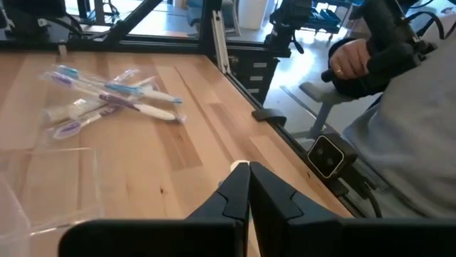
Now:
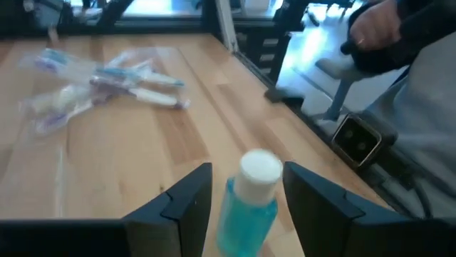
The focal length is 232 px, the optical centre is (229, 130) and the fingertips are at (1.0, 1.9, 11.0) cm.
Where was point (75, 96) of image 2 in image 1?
[86, 108]
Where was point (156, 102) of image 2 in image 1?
[157, 117]
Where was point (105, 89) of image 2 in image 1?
[112, 103]
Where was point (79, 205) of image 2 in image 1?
[93, 202]
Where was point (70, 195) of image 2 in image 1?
[85, 194]
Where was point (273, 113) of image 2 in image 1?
[258, 130]
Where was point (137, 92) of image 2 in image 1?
[140, 107]
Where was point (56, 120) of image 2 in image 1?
[70, 128]
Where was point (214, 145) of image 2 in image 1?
[206, 156]
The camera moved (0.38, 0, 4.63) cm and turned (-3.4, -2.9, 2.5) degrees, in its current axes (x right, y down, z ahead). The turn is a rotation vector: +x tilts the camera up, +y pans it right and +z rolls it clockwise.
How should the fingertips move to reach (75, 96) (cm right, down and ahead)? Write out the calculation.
Match in image 1: (86, 108)
Lens distortion: small
Without the rotation = (86, 108) rotated by (3.4, 2.9, -2.5) degrees = (100, 101)
Parallax in x = 100 - 75 = 25 px
Pixels from centre = 100 - 229 = -129 px
Depth = (focal length * move right - pixels from centre * move ahead) / parallax = (232 * 0.38 - (-129) * 4.63) / 25 = (88.16 - (-597.27)) / 25 = 685.43 / 25 = 27.4 cm
Right of the camera: about -18.5 cm
Down from the camera: about -4.2 cm
From the fingertips = (right, down, depth) - fingertips = (-18.5, -4.2, 27.4) - (1.0, 1.9, 11.0) = (-19.5, -6.1, 16.4) cm
Would the fingertips close on that exact spot? no
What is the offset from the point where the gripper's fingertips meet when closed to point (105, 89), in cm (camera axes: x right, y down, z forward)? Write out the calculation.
Match in image 1: (112, 103)
Lens distortion: small
Without the rotation = (112, 103) rotated by (3.4, 2.9, -2.5) degrees = (124, 95)
Parallax in x = 124 - 105 = 19 px
Pixels from centre = 124 - 229 = -105 px
Depth = (focal length * move right - pixels from centre * move ahead) / parallax = (232 * 0.38 - (-105) * 4.63) / 19 = (88.16 - (-486.15)) / 19 = 574.31 / 19 = 30.2 cm
Right of the camera: about -16.3 cm
Down from the camera: about -5.4 cm
From the fingertips = (right, down, depth) - fingertips = (-16.3, -5.4, 30.2) - (1.0, 1.9, 11.0) = (-17.3, -7.3, 19.2) cm
Would the fingertips close on that exact spot? no
